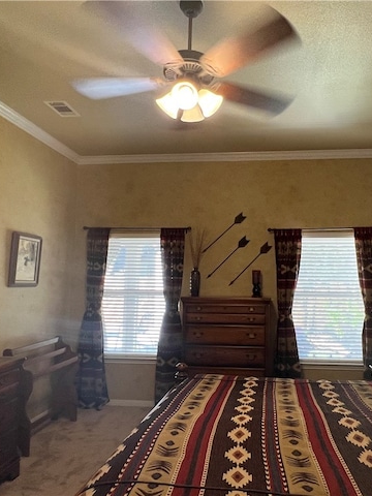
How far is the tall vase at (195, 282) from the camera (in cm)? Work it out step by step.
Endpoints: (195, 267), (195, 297)
Physical span ~ 33.7 cm
Span in pixels = 297 - 267 = 30 px
Focal length ~ 360 px
Depth = focal length * physical span / span in pixels = 360 * 33.7 / 30 = 404.4 cm
